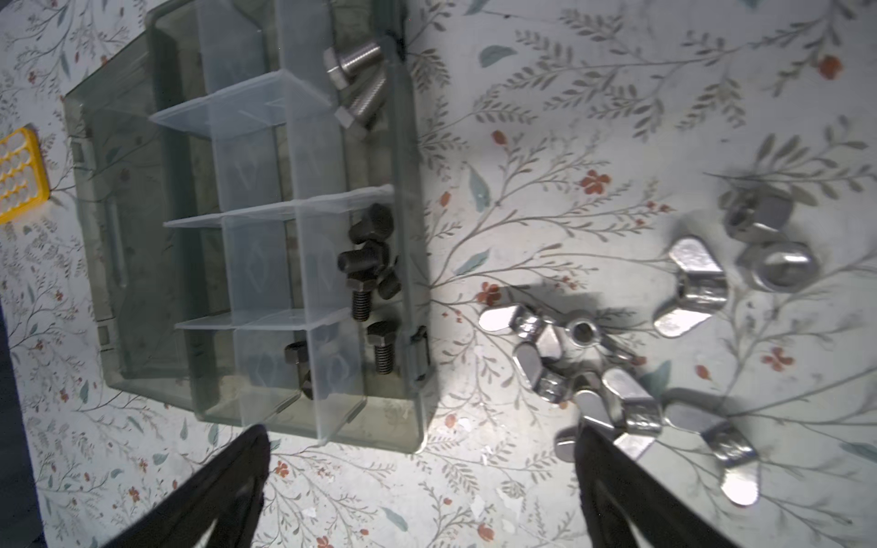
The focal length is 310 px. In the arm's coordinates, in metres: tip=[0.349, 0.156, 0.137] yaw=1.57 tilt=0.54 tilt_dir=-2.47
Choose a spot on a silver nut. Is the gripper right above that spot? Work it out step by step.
Silver nut: pixel (781, 265)
Spot straight below the gripper: (483, 335)
Error right in the image ≈ 0.152 m
Error up in the image ≈ 0.049 m
Image right, in the arm's axes = (cos(yaw), sin(yaw)) = (cos(1.57), sin(1.57)) = (0.001, 1.000)
Image up, in the arm's axes = (-sin(yaw), cos(yaw)) = (-1.000, 0.001)
Move = error right × image right + error up × image up = 0.152 × (0.001, 1.000) + 0.049 × (-1.000, 0.001) = (-0.049, 0.152) m
New position = tip + move = (0.349, 0.156) + (-0.049, 0.152) = (0.300, 0.308) m
Distance to move = √((-0.049)² + 0.152²) = 0.160 m
Lined up (within 0.02 m)? 0.160 ≥ 0.02, so no
